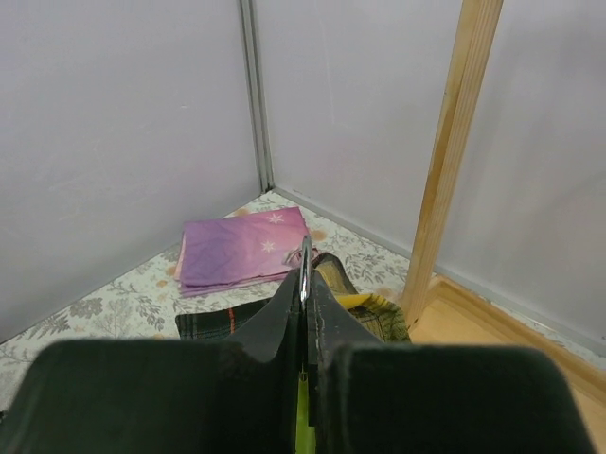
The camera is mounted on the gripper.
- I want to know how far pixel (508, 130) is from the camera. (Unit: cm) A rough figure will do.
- 57 centimetres
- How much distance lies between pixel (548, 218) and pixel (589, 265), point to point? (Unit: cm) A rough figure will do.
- 10 centimetres
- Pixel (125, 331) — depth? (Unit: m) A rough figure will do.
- 0.67 metres
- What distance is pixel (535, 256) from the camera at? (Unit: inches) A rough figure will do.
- 25 inches
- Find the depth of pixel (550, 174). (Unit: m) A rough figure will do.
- 0.56 metres
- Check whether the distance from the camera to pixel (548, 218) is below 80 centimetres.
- Yes
